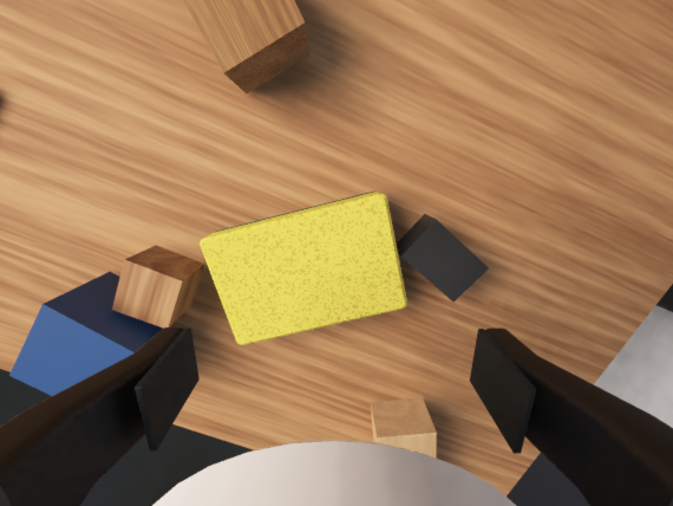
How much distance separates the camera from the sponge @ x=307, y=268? approximately 7.4 in
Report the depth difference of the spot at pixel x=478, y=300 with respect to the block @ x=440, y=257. approximately 1.3 in
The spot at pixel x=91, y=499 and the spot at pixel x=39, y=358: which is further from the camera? the spot at pixel x=91, y=499
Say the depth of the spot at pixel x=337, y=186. approximately 8.0 in
